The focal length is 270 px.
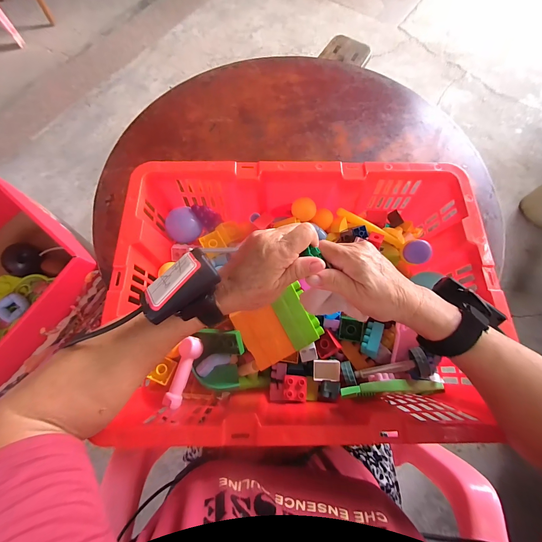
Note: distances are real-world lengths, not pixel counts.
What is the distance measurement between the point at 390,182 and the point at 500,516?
46.9 centimetres

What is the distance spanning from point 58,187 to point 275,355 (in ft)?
3.96

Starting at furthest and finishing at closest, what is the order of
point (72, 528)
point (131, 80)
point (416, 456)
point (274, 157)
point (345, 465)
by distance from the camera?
1. point (131, 80)
2. point (274, 157)
3. point (416, 456)
4. point (345, 465)
5. point (72, 528)

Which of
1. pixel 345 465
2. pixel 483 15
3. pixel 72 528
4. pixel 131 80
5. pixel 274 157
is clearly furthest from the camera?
pixel 483 15

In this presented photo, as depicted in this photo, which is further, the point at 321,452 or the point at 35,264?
the point at 35,264

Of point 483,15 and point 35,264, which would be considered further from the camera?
point 483,15

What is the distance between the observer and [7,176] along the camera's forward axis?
3.567 feet

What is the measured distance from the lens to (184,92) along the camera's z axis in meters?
0.64

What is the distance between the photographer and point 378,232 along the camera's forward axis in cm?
42.0

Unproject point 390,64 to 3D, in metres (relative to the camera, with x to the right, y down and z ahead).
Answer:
(0.623, -1.080, 1.431)

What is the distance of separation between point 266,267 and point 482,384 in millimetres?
235

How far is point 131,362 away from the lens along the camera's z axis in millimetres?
251

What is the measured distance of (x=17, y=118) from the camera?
1.26 m

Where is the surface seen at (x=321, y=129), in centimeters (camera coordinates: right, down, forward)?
(11.4, -32.2, 62.2)

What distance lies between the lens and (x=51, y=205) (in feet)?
3.48

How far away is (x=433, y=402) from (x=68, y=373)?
0.42m

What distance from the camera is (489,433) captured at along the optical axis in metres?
0.28

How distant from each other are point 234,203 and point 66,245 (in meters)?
0.30

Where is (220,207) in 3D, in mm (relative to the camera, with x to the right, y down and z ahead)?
(-84, -105, 456)

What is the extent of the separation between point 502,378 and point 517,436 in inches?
2.49

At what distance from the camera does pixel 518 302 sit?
0.99 meters

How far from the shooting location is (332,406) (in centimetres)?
36.2

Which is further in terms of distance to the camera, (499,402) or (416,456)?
(416,456)
